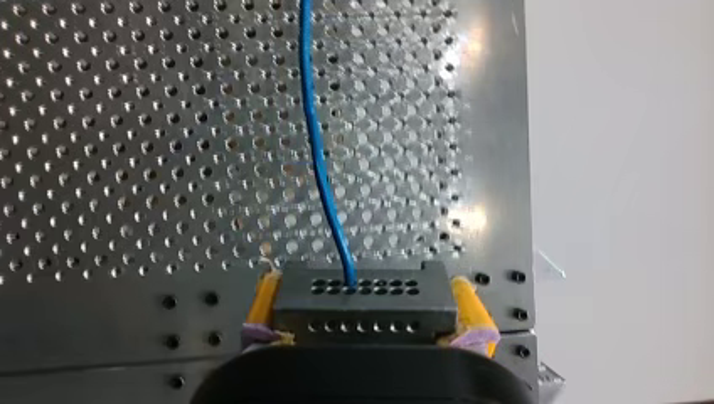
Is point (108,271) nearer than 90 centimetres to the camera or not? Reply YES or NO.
YES

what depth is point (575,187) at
41.6 centimetres

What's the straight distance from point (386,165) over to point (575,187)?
15.8 centimetres

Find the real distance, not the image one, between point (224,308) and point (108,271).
8.9 centimetres

